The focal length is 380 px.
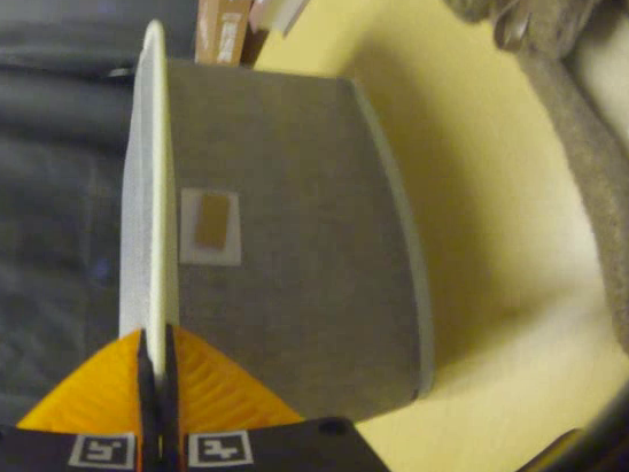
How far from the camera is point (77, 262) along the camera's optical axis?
677 millimetres

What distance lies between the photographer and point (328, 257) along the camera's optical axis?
199 millimetres

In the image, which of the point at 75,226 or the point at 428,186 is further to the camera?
the point at 75,226

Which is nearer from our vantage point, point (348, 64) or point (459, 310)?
point (459, 310)

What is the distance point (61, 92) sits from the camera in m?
0.724

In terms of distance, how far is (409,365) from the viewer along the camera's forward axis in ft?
0.687

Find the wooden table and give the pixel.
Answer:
[486,214]

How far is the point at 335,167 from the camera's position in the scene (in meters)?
0.222

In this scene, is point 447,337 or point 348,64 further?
point 348,64

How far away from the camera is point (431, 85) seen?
24.2 cm

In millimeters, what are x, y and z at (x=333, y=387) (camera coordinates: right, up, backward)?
(17, -87, -180)

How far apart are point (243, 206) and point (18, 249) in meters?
0.725

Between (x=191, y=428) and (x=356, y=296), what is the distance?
0.433 ft

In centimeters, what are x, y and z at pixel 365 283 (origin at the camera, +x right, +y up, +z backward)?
(2.9, -2.9, -20.7)

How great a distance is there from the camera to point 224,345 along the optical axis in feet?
0.519

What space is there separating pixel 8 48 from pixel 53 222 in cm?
59.5

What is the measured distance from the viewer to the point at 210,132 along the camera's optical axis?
187 millimetres

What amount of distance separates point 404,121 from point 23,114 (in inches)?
36.52
